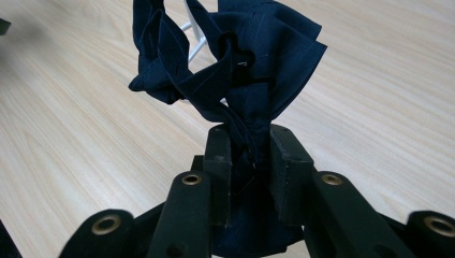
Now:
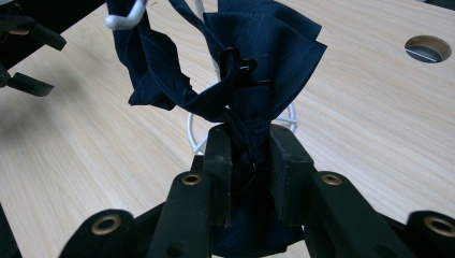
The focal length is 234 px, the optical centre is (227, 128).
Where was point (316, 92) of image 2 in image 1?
hidden
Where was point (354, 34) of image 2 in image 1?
out of view
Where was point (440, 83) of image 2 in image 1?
[407, 15]
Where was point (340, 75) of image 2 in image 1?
[313, 12]
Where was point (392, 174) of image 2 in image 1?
[359, 99]
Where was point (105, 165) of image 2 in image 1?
[74, 108]
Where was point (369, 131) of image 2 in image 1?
[339, 62]
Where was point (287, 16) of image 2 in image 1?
on the gripper
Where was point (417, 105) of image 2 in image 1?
[385, 37]
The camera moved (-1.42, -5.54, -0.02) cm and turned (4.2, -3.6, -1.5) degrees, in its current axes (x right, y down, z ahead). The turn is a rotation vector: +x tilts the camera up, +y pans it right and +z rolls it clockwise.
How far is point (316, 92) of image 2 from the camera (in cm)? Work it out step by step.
Same point in image 1: hidden, so can't triangulate
Depth by eye ≈ 29.4 cm
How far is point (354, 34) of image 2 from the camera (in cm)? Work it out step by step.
Same point in image 1: out of view, so can't triangulate
Depth by eye ≈ 32.7 cm
